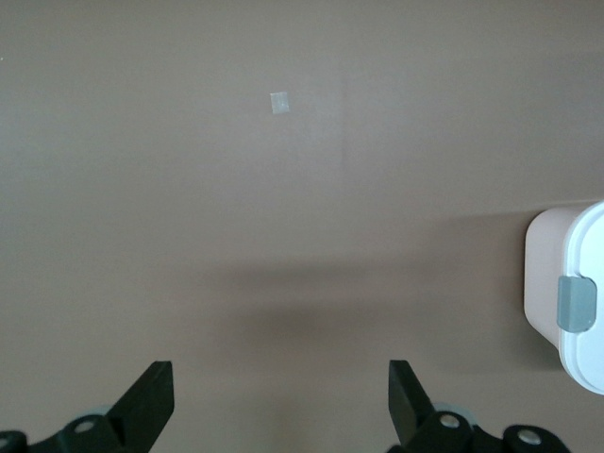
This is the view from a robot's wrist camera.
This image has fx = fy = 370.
Q1. The box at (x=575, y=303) within 60 cm of the fingers' ends? Reply YES or NO.
A1. YES

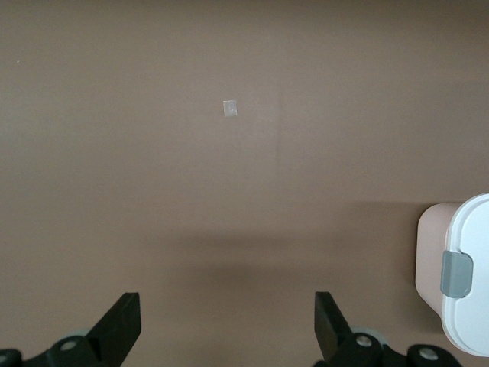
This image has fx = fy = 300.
Q2. The box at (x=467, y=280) within 70 cm of the fingers' ends? Reply YES or NO.
A2. YES

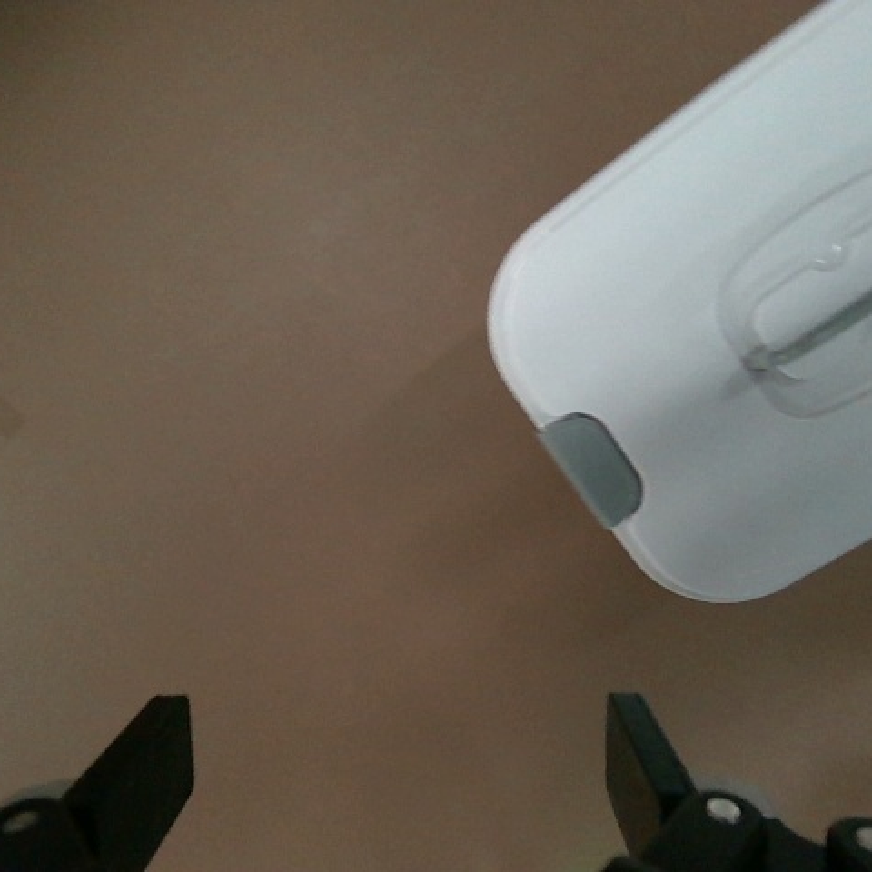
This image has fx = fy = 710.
Q3. The lid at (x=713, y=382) within 50 cm of the fingers' ends? Reply YES or NO.
A3. YES

